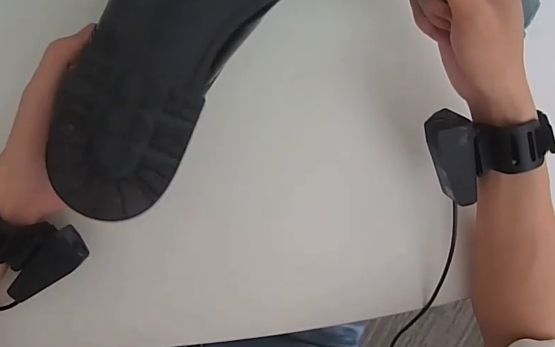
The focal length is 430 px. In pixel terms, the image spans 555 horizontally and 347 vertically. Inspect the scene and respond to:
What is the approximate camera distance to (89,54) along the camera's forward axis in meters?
0.19

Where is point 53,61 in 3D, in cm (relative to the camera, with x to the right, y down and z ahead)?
(-12.8, -6.7, 21.9)

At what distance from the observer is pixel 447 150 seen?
0.925ft

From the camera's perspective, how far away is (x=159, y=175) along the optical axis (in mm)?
213

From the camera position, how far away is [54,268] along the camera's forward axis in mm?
266

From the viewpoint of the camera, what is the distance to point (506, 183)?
0.948ft

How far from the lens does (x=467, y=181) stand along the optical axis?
294 millimetres

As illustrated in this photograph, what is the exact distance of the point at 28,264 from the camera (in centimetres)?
25.9

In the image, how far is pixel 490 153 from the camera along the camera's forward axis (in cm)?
28.0

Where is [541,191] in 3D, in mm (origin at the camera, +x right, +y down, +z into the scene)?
(202, 9, 284)

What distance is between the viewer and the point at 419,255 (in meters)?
0.36
